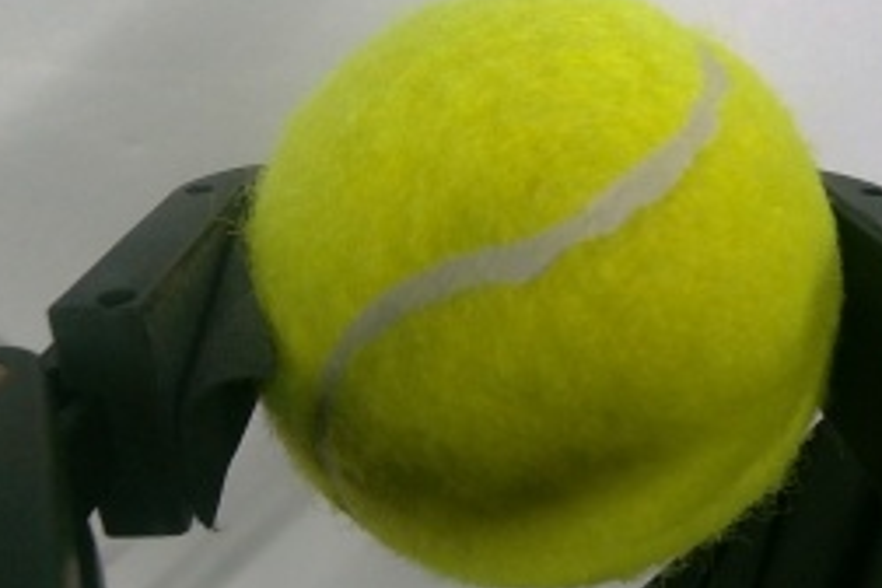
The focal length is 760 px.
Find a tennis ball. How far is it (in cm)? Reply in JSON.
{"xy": [540, 253], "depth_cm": 7.6}
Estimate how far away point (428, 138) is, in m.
0.08
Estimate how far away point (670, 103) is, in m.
0.08
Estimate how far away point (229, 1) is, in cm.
15.7
